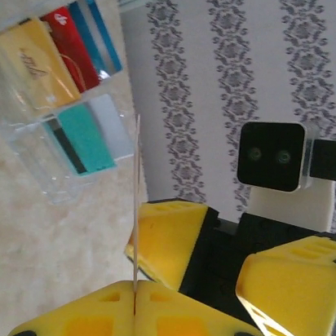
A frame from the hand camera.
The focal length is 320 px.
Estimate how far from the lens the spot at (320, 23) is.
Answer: The camera is 63.4 cm from the spot at (320, 23).
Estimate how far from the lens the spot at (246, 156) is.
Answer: The camera is 21.5 cm from the spot at (246, 156).
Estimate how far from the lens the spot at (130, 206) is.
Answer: The camera is 59.7 cm from the spot at (130, 206).
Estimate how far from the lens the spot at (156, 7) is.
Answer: The camera is 72.8 cm from the spot at (156, 7).
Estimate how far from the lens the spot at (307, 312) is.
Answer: The camera is 11.7 cm from the spot at (307, 312).
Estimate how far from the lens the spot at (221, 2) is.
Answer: The camera is 68.5 cm from the spot at (221, 2).
